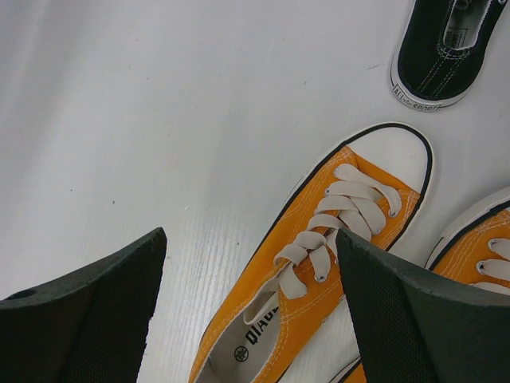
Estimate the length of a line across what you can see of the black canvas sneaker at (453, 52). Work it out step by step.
Physical size ≈ 6.2 cm
Opposite edges: (404, 33), (481, 63)
Size in pixels = √((481 - 404)² + (63 - 33)²) = 83 px
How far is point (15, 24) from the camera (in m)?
0.397
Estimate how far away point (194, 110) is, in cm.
31.4
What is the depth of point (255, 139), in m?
0.293
